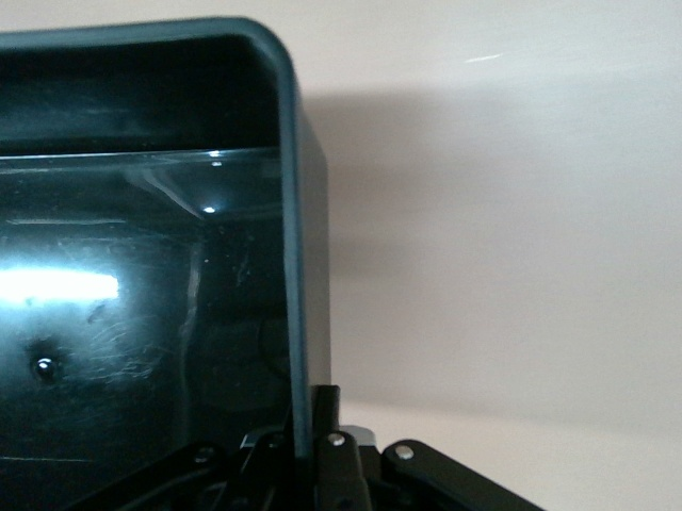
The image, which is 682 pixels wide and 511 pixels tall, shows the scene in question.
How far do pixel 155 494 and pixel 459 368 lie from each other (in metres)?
0.290

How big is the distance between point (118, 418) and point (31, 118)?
0.553ft

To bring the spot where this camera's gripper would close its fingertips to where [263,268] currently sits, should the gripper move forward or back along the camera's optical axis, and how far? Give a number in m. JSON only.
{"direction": "forward", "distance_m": 0.067}

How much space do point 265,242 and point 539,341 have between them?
0.754 feet

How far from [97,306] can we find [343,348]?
0.652ft

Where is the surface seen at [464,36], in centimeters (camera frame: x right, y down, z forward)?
(7.9, -14.6, 27.0)

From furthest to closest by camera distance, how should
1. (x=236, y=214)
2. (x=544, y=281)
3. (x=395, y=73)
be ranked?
(x=544, y=281), (x=395, y=73), (x=236, y=214)

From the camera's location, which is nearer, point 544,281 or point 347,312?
point 544,281

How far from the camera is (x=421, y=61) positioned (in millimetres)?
280

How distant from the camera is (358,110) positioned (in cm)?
29.7

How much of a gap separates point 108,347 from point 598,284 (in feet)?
1.082

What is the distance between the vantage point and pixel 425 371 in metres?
0.354

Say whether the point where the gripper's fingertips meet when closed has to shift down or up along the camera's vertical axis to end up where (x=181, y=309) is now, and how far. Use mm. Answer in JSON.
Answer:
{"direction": "up", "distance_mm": 30}

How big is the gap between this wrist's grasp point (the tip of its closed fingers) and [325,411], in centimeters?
2.9

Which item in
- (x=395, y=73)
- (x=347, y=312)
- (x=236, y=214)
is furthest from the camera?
(x=347, y=312)

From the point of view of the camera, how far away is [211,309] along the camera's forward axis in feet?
0.767

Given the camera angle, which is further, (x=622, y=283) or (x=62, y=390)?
(x=622, y=283)

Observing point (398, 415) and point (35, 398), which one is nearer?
point (35, 398)

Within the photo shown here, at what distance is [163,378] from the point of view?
23.7 cm

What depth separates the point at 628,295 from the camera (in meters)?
0.295

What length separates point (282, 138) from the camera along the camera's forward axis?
0.102 metres

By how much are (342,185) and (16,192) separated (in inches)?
8.11

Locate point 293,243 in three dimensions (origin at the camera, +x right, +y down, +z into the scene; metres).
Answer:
(-0.013, -0.004, 0.106)

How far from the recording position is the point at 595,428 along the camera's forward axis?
335 mm

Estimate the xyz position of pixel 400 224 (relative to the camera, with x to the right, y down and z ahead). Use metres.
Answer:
(0.043, -0.025, 0.318)

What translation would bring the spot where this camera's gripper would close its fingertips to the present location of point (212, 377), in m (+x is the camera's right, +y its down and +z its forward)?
(-0.064, 0.009, 0.072)

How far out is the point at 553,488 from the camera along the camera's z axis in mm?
361
